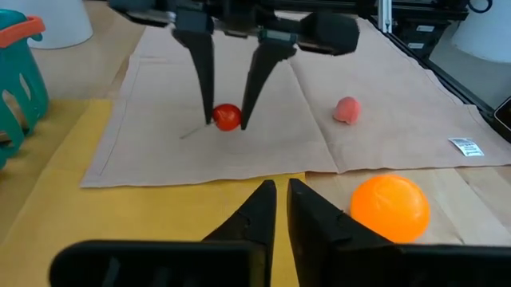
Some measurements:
Question: How much more must the gripper move forward for its fingers to be level with the orange (inches)? Leave out the unit.
Answer: 2.2

Question: How much more must the gripper move forward for its fingers to be level with the tan cloth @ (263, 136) (inches)? Leave out the unit.
Answer: 6.5

Question: left or right for the orange
Answer: right

Question: Gripper pointing at the tan cloth with under 2 inches of offset from its axis? (yes/no)
Answer: Yes

